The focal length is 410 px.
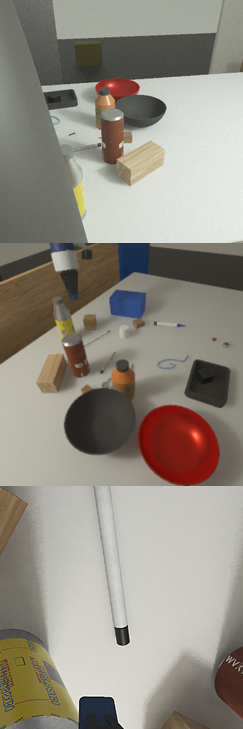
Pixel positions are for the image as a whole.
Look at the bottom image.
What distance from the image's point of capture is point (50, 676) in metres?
0.209

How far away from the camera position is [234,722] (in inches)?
14.05

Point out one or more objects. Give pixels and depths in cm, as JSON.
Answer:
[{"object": "bottle", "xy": [24, 693], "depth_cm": 18.5}, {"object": "pen", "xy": [111, 555], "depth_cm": 25.2}]

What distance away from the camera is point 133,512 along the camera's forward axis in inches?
10.12

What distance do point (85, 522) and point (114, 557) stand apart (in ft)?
0.091

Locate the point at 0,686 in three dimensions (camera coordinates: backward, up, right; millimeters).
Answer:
(-193, -38, -59)

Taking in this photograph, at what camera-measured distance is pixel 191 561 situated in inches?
11.23

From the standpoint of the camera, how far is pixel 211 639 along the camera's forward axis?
31.6 cm

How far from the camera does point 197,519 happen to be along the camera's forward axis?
276mm

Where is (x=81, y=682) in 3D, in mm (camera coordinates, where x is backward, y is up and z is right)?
(-286, -53, -28)

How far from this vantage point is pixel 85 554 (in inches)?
10.02

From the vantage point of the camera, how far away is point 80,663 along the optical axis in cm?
28.0
